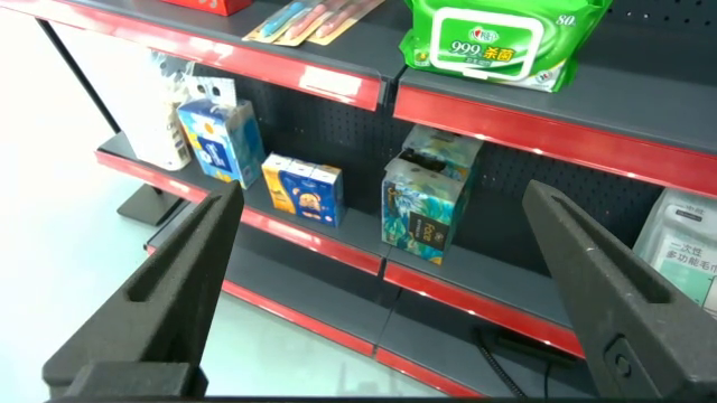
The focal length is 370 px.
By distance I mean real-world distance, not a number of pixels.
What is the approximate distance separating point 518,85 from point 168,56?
2.291 feet

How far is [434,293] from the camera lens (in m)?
0.707

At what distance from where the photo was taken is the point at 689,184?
1.193 ft

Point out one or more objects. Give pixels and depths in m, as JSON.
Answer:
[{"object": "small blue box", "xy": [303, 185], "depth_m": 0.716}, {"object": "dark teal box", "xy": [431, 196], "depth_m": 0.600}]

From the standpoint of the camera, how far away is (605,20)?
1.786 feet

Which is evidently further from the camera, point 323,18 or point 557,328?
point 557,328

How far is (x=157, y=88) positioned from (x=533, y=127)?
73.1 cm

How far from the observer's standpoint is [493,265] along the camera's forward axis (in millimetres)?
726

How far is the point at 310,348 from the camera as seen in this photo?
111.8 centimetres

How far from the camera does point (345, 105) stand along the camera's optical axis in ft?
2.831

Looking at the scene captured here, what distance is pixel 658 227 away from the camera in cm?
62.1

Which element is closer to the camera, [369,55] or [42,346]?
[369,55]

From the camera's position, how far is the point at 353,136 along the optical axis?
91.6cm

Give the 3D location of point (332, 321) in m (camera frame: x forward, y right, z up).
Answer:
(1.013, -0.066, -0.310)

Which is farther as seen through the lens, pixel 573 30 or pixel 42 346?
pixel 42 346

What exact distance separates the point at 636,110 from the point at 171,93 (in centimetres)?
82.2

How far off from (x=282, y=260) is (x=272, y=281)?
0.244ft

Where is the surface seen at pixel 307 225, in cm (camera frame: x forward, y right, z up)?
(78.7, -10.4, -3.5)
